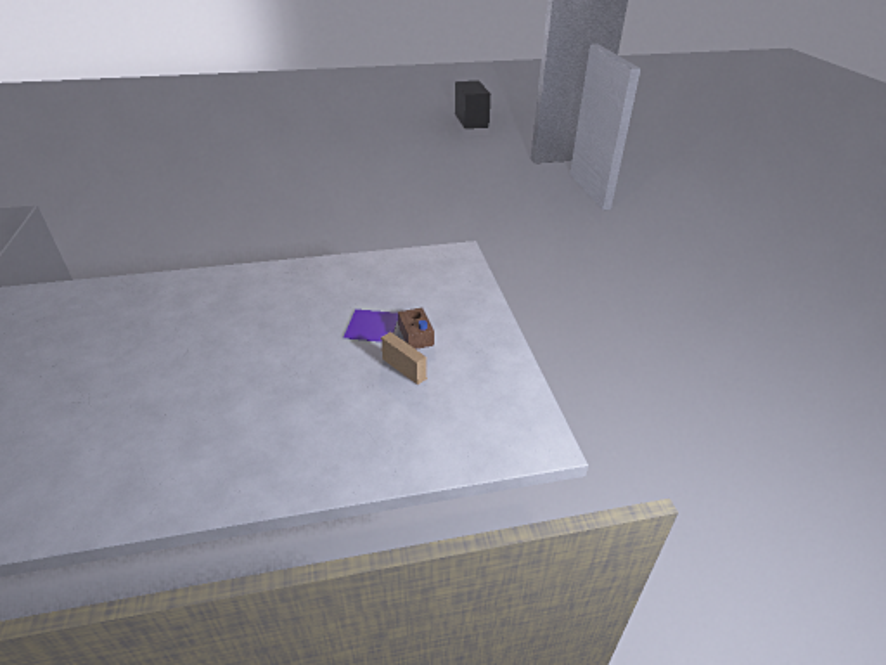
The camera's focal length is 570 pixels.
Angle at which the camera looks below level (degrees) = 39
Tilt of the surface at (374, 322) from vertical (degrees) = 90
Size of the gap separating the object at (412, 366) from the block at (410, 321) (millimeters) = 29
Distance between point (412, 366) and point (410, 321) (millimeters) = 127
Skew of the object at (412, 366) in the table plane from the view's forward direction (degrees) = 45
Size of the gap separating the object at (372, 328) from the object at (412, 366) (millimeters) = 32
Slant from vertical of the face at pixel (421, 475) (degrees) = 90
